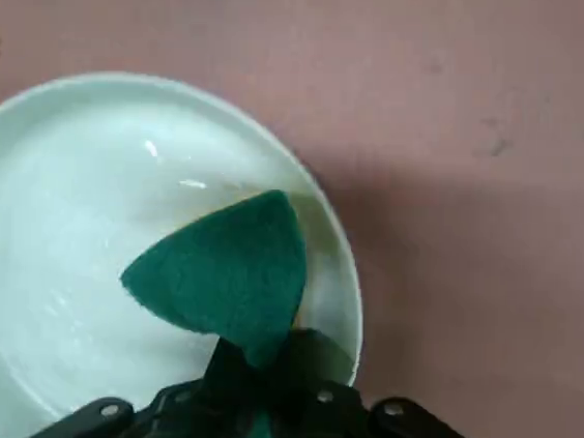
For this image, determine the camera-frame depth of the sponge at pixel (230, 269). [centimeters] Approximately 12.8 cm.
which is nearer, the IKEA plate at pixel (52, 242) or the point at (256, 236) The point at (256, 236).
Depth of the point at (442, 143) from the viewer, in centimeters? Approximately 14.8 cm.
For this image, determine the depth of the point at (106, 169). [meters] Approximately 0.164 m.
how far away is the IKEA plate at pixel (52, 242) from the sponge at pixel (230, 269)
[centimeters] Approximately 9.6 cm.
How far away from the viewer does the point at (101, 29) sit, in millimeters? Approximately 156 mm.
